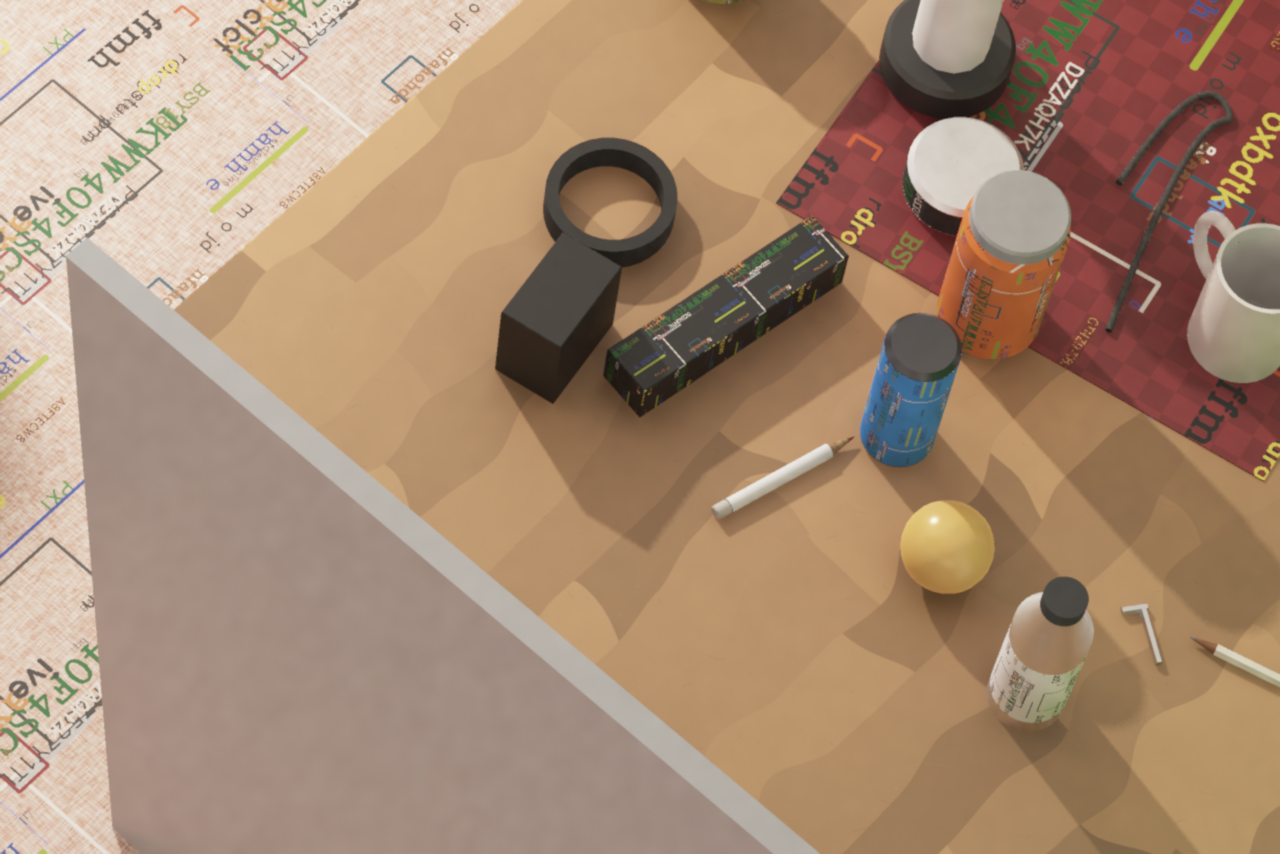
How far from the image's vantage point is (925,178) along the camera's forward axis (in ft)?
9.493

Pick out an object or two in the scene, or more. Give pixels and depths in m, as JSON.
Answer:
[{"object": "can", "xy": [954, 168], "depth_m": 2.900}, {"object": "ball", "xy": [947, 547], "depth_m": 2.728}]

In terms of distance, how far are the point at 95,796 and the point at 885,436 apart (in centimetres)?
104.3

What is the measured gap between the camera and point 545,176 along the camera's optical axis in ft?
9.548

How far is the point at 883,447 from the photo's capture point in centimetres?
280.0

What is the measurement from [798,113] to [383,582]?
1.745ft

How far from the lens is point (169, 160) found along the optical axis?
3.850m

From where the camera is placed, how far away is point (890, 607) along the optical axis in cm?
277.1

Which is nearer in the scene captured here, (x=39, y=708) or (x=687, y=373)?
(x=687, y=373)

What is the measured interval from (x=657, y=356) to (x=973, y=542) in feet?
0.850

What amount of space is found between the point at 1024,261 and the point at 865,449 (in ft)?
0.604

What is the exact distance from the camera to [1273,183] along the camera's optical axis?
2.959 m

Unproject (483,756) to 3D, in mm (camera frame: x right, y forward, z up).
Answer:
(-107, 2744, -225)

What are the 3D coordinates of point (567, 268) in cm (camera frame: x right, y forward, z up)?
(-5.0, 278.0, 10.9)

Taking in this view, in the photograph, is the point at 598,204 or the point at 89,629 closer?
the point at 598,204

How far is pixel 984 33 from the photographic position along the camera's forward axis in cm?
290.3

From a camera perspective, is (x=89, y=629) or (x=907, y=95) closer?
(x=907, y=95)

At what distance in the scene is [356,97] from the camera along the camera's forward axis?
3901mm
